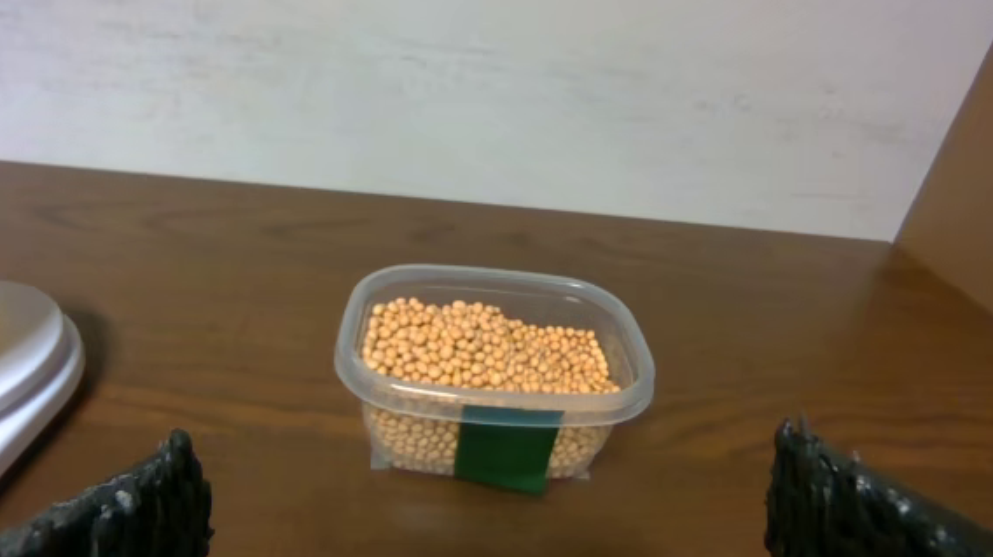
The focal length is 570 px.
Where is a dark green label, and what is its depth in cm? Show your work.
Location: (504, 451)
Edges: (460, 435), (549, 453)
Apparent size = sqrt((549 - 460)^2 + (453 - 435)^2) = 91 px
True size ≈ 4.4 cm
Depth = focal length * true size / apparent size = 570 * 4.4 / 91 = 27.6 cm
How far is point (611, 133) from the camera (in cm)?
59.2
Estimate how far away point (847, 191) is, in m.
0.640
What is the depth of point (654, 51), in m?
0.552
